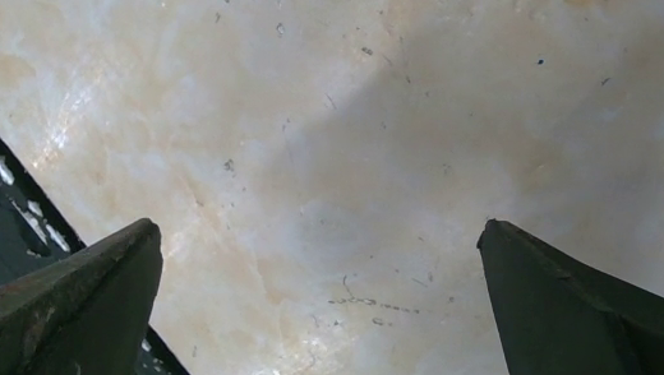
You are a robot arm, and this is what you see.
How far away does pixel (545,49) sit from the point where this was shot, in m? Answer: 0.141 m
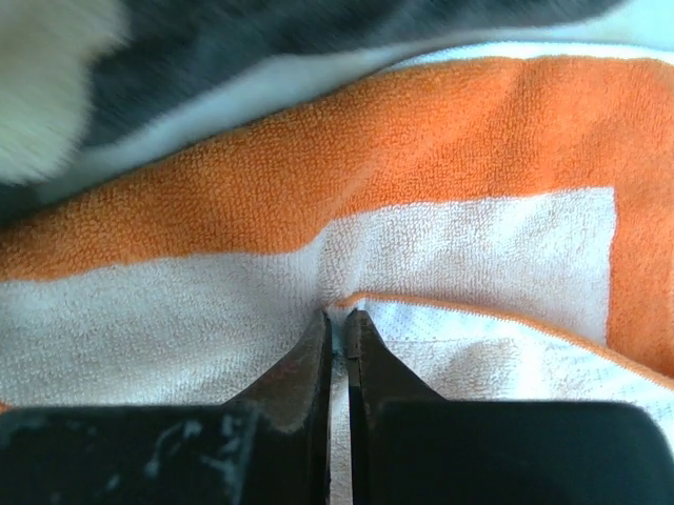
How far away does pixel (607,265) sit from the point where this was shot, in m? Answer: 0.178 m
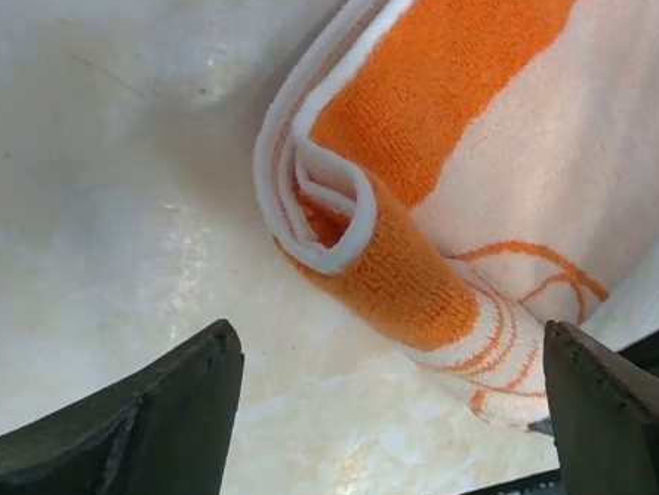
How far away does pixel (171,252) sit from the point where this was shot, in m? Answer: 0.192 m
